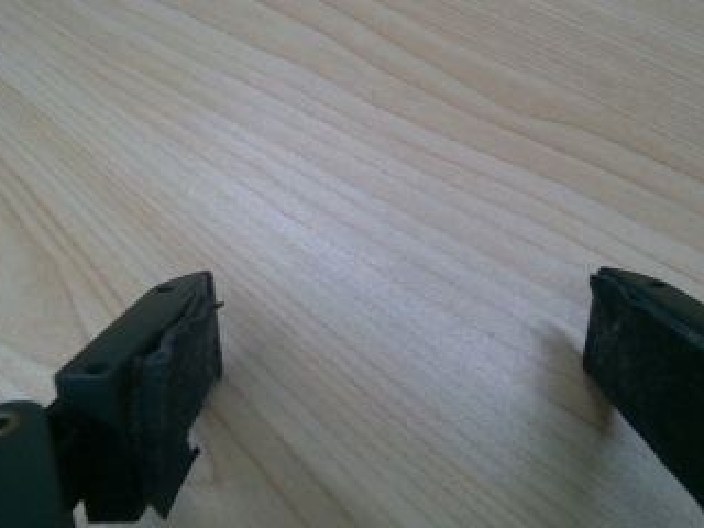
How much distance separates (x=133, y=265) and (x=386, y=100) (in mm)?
83

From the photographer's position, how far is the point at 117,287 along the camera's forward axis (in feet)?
0.366

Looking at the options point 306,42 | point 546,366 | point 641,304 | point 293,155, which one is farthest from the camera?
point 306,42

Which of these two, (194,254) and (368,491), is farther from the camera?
(194,254)

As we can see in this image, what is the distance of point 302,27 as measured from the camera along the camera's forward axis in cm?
15.8

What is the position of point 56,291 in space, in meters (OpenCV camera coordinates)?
(-0.068, 0.006, 0.112)

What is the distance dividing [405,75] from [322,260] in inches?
2.73

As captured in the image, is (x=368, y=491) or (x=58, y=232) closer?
(x=368, y=491)

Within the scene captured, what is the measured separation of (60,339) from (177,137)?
6.1cm

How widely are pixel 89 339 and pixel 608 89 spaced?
0.156 metres

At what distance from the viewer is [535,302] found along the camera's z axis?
10.8 cm

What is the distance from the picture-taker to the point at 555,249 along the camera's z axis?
115 millimetres

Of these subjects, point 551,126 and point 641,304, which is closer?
point 641,304

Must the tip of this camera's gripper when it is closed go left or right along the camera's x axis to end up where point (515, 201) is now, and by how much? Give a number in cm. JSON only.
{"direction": "right", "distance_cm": 3.1}

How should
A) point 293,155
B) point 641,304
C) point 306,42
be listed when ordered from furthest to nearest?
point 306,42
point 293,155
point 641,304

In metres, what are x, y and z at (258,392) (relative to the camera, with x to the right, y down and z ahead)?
(-0.019, 0.027, 0.099)

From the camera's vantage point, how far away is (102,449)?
60 mm

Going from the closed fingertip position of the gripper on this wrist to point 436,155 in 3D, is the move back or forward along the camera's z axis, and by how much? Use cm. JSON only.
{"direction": "forward", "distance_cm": 1.8}

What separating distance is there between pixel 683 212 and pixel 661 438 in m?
0.075

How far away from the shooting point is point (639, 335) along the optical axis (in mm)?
73

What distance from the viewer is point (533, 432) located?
94 mm

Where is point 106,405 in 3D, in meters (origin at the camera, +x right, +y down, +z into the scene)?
(-0.030, 0.017, 0.058)

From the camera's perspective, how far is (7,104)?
0.142 meters

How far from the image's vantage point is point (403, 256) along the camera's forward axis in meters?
0.114

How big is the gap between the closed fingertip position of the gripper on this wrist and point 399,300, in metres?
0.004

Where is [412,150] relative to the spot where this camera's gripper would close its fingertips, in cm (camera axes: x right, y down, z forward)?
(0.5, -3.8, 1.9)
